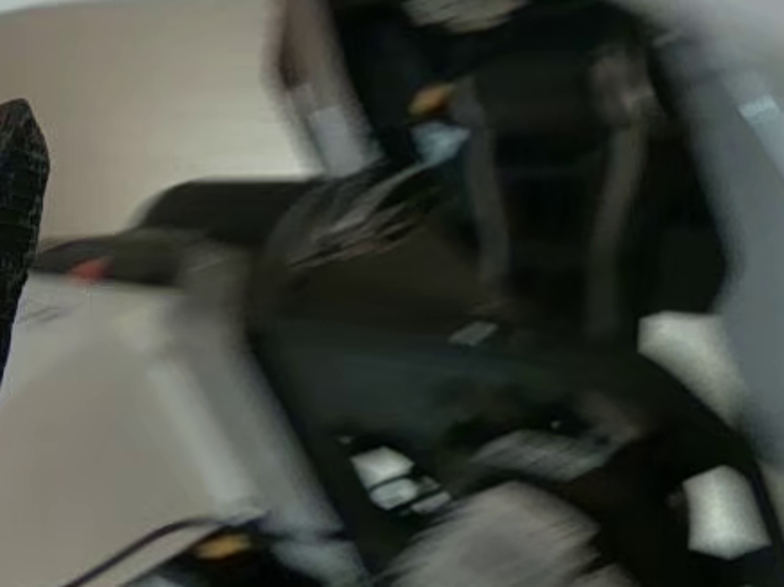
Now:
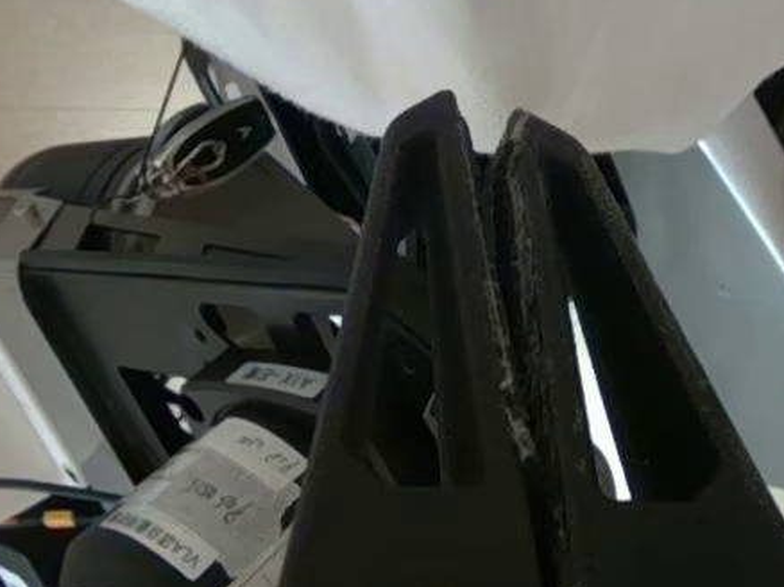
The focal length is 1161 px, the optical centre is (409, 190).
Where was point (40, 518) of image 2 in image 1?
[199, 548]
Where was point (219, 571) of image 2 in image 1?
out of view
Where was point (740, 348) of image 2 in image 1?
out of view
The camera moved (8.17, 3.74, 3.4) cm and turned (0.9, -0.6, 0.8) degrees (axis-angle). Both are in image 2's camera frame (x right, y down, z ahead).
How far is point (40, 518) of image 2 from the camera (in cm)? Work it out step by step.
Match in image 1: (199, 548)
Lens distortion: small
Without the rotation = (199, 548) rotated by (-0.9, 0.6, -0.8) degrees = (216, 570)
Shift in x = 216 − 40 = 176 px
Pixels from centre = 216 − 409 = -193 px
Depth = (focal length × move right − pixels from centre × move ahead) ÷ shift = (1161 × 8.17 − (-193) × 3.4) ÷ 176 = (9485.37 − (-656.2)) ÷ 176 = 10141.57 ÷ 176 = 57.6 cm
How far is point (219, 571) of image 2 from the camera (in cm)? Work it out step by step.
Match in image 1: out of view, so can't triangulate
Estimated depth ≈ 28.9 cm
